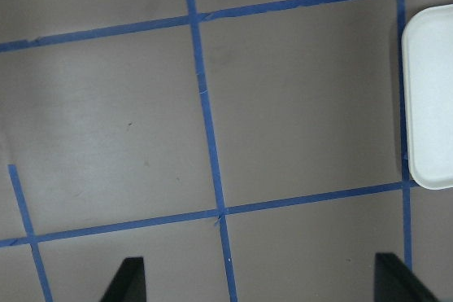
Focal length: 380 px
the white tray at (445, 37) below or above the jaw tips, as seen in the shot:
above
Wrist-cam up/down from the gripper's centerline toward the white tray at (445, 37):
up
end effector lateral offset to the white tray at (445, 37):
right: 0.240 metres
